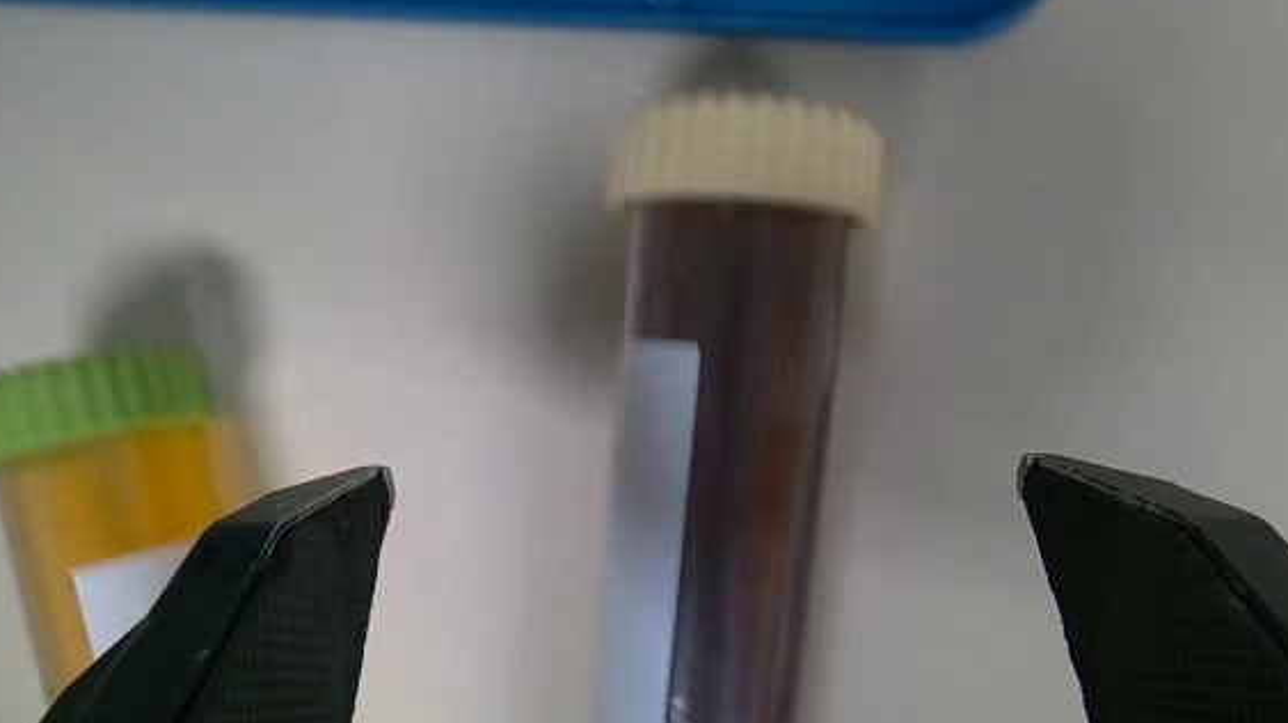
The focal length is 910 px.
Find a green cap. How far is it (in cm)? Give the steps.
Position in the image: (21, 412)
Opposite edges: (70, 360), (88, 440)
Size in the image = √((88 − 70)² + (440 − 360)²) = 82 px
Real size ≈ 1.2 cm
Distance from the camera = focal length × real size / size in the image = 910 × 1.2 / 82 = 13.3 cm
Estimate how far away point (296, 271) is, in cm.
15.4
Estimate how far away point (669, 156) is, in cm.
11.8
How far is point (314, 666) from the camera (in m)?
0.077
